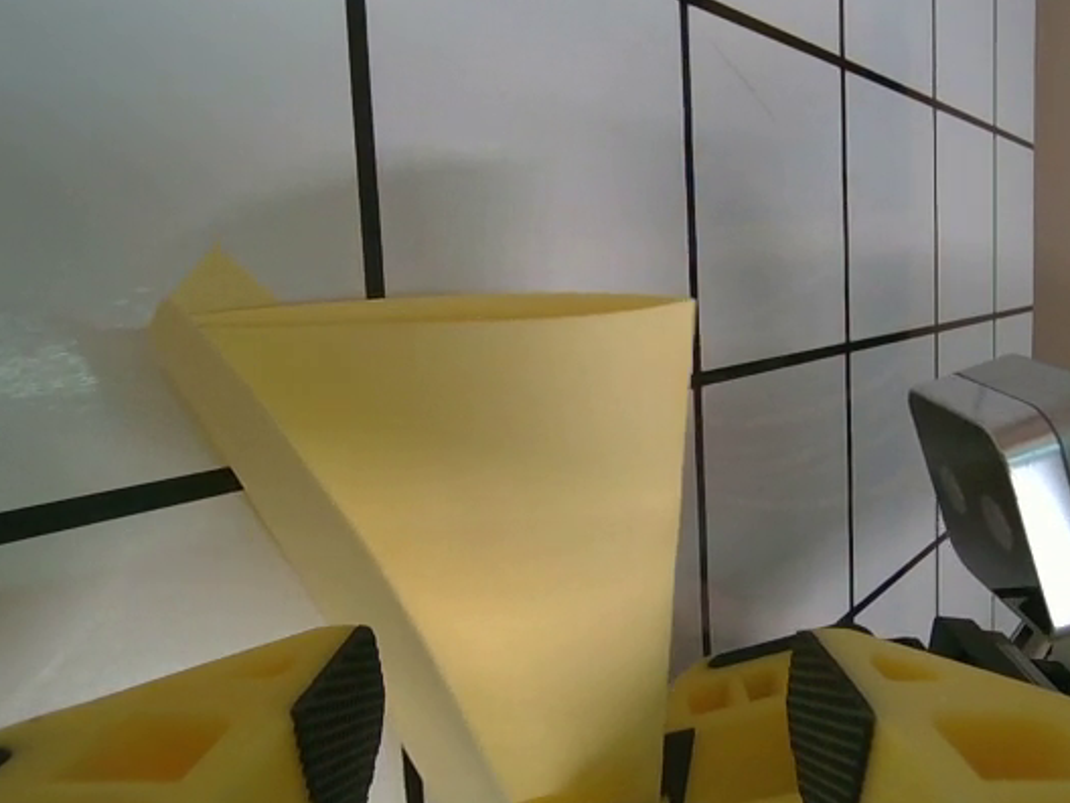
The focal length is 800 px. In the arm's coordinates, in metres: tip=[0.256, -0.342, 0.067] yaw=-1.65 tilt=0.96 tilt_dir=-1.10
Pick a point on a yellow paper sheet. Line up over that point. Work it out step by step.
Yellow paper sheet: pixel (459, 463)
Spot straight below the gripper: (366, 594)
Offset right in the picture ≈ 0.006 m
Offset up in the picture ≈ 0.021 m
Picture right, in the arm's axes = (cos(yaw), sin(yaw)) = (cos(-1.65), sin(-1.65)) = (-0.079, -0.997)
Picture up, in the arm's axes = (-sin(yaw), cos(yaw)) = (0.997, -0.079)
Move = offset right × picture right + offset up × picture up = 0.006 × (-0.079, -0.997) + 0.021 × (0.997, -0.079) = (0.020, -0.008) m
New position = tip + move = (0.256, -0.342) + (0.020, -0.008) = (0.276, -0.350) m
Length of the move = √(0.020² + (-0.008)²) = 0.022 m
Lined up already (within 0.02 m)? 0.022 ≥ 0.02, so no
